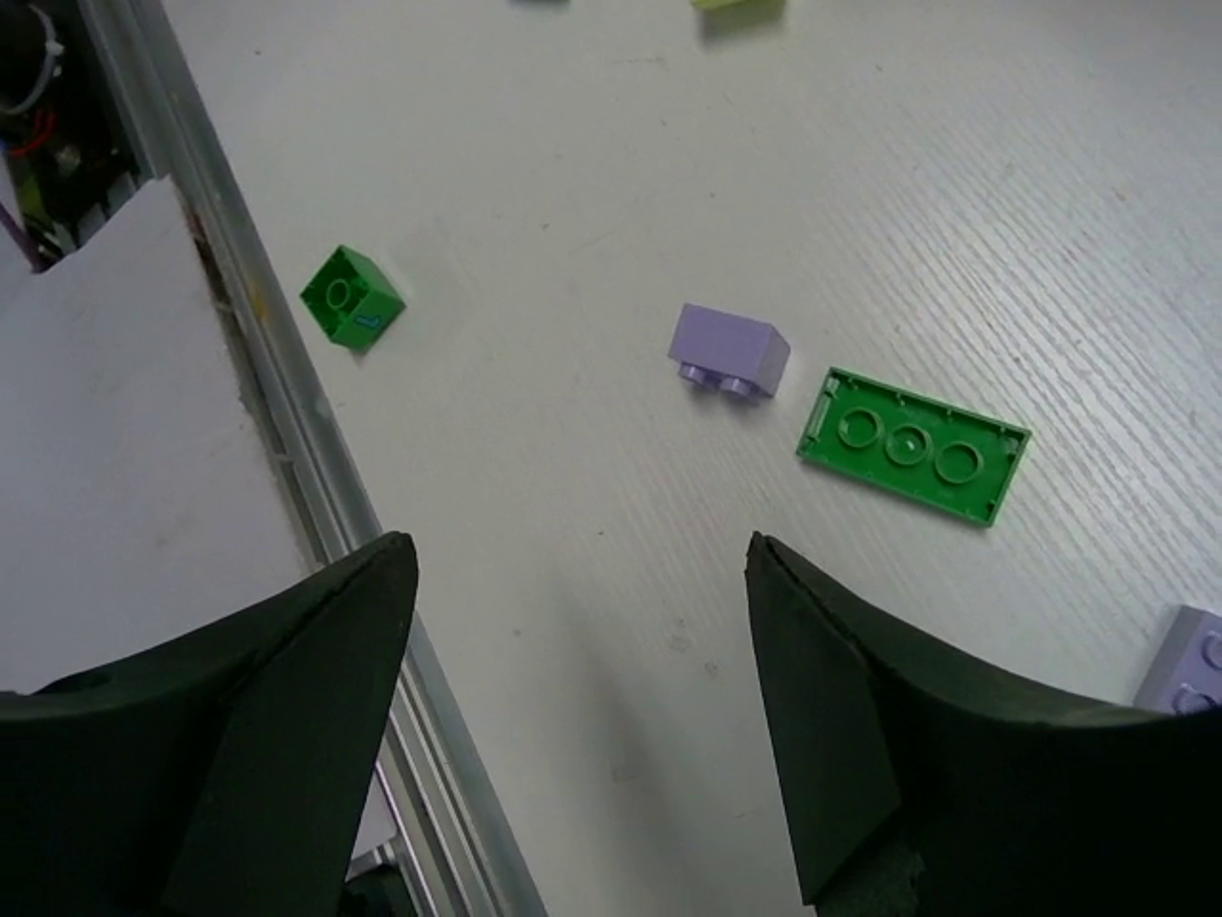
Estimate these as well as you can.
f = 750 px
Question: Would turning the camera left swing it toward or away from the long green lego located at (948, 457)?
Answer: away from

Question: A gripper sweeps horizontally across the image from the right edge to the left edge. Which does it pass first, the small green lego located at (354, 304) or the long green lego located at (948, 457)?
Answer: the long green lego

Question: Suppose two grippers wait at opposite side edges of the image. Which one, left or right, has the longer reach to the small green lego located at (354, 304)?
Answer: right

